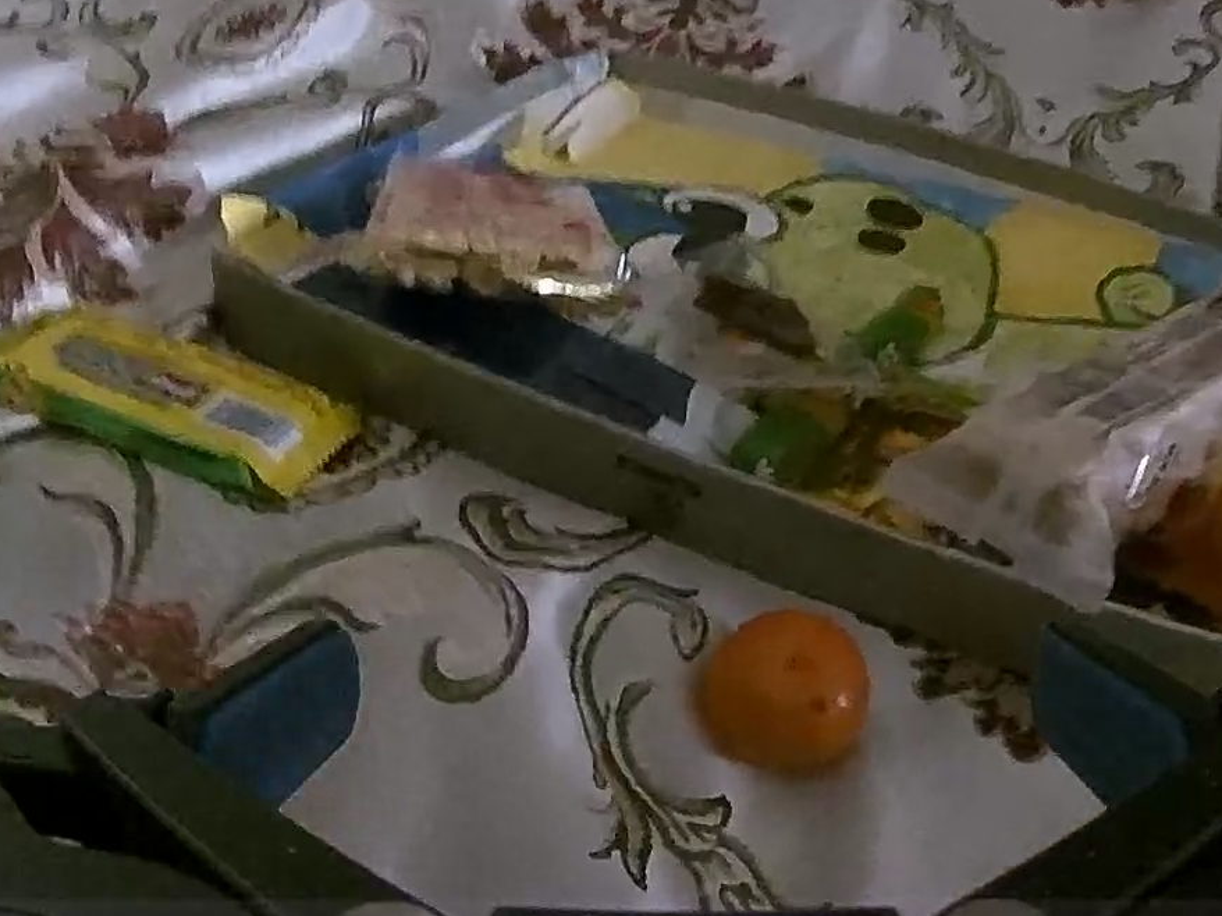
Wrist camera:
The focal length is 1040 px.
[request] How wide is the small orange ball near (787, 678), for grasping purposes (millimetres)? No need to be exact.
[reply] 38
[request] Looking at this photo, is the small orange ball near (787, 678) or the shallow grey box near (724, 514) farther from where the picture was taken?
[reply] shallow grey box
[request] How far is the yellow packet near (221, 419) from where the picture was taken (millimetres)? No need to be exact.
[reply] 262
